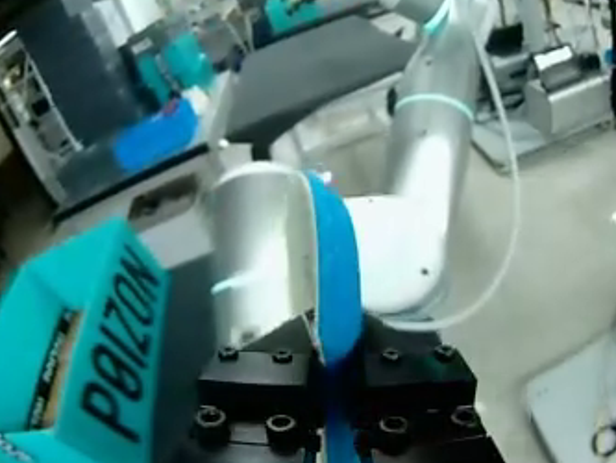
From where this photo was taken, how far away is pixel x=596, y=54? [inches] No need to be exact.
57 inches
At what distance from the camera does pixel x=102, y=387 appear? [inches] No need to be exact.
16 inches
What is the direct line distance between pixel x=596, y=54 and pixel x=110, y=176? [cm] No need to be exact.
235 centimetres
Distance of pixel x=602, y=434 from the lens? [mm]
680 millimetres
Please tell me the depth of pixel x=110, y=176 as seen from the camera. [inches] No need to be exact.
54 inches
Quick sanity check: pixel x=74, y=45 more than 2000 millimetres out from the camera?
no
